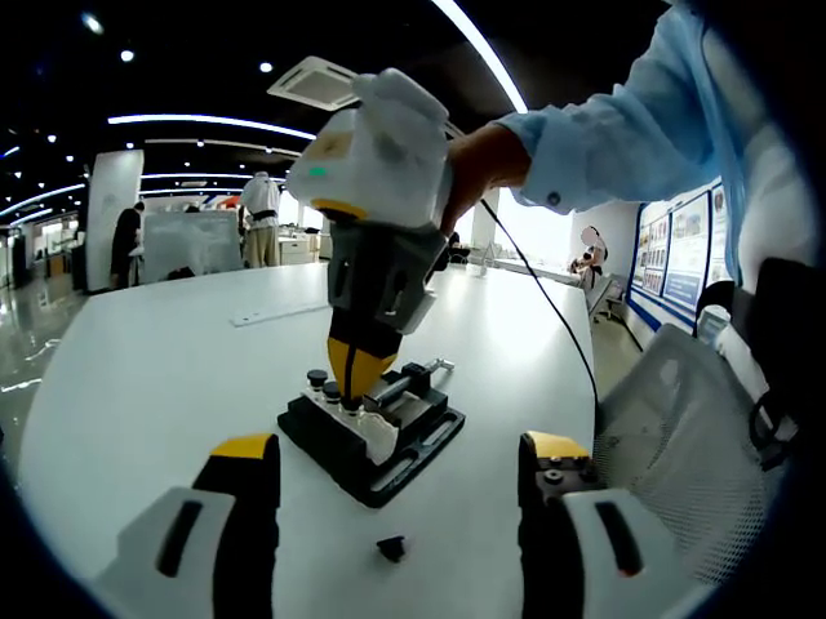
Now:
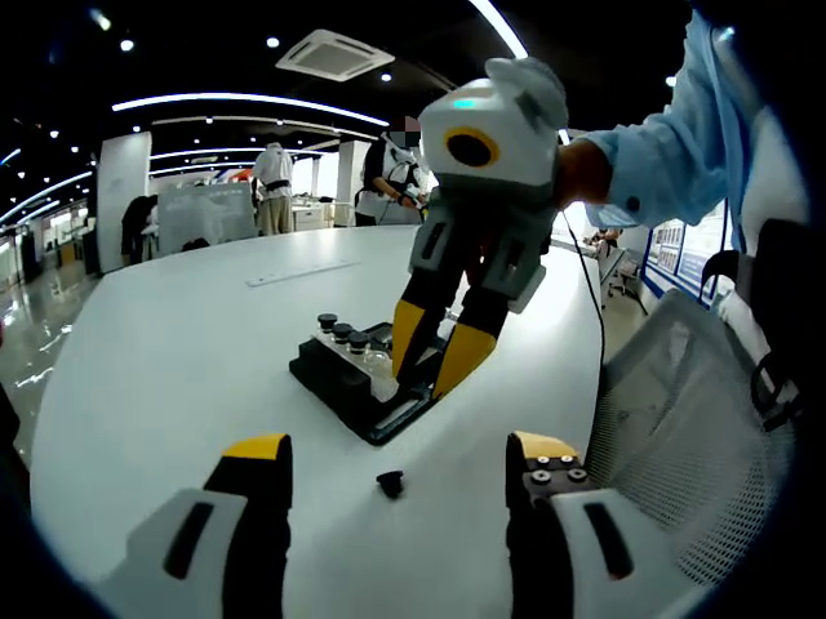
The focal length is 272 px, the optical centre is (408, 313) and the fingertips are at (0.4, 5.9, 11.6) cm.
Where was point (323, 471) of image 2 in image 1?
[320, 532]
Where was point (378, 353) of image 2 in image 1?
[373, 416]
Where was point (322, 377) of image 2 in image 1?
[313, 437]
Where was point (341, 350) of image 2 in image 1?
[333, 410]
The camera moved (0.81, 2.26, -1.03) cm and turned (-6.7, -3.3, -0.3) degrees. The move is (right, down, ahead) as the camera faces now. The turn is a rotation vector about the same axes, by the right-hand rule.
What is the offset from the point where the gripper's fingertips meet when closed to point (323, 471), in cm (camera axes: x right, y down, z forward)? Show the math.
Match in image 1: (320, 532)
Lens distortion: too large to triangulate
Depth ≈ 16.8 cm
Right of the camera ≈ -6.2 cm
Down from the camera ≈ 11.6 cm
Offset = (right, down, depth) − fingertips = (-6.2, 11.6, 16.8) − (0.4, 5.9, 11.6) = (-6.6, 5.7, 5.2) cm
Between the fingers? no
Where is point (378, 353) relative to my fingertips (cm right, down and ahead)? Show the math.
Match in image 1: (373, 416)
Lens distortion: too large to triangulate
Depth ≈ 22.3 cm
Right of the camera = (x − centre x) × depth ÷ focal length = (378 − 408) × 22.3 ÷ 272 = -2.5 cm
Down from the camera = (y − centre y) × depth ÷ focal length = (353 − 313) × 22.3 ÷ 272 = 3.3 cm
Offset = (right, down, depth) − fingertips = (-2.5, 3.3, 22.3) − (0.4, 5.9, 11.6) = (-2.9, -2.6, 10.7) cm
Between the fingers? no
